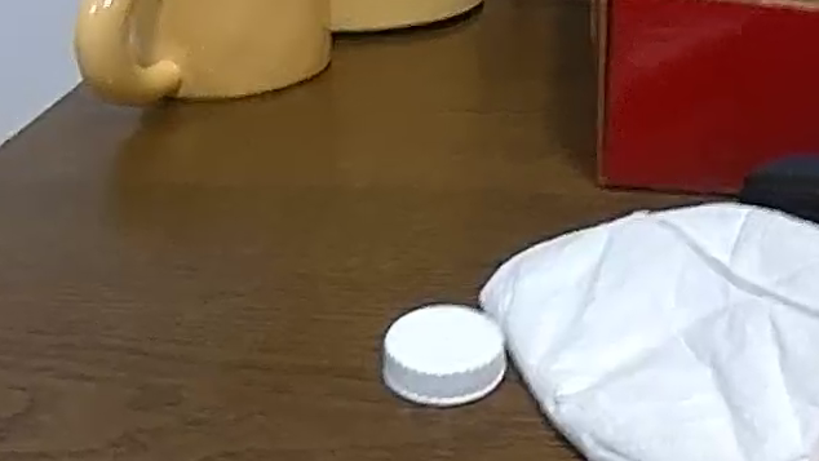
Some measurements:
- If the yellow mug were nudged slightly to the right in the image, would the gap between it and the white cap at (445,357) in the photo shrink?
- yes
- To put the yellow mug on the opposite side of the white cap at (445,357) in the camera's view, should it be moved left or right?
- right
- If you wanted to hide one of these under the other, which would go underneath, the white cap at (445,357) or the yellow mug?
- the white cap
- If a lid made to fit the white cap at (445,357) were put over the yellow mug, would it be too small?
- yes
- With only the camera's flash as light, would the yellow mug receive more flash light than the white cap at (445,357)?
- no
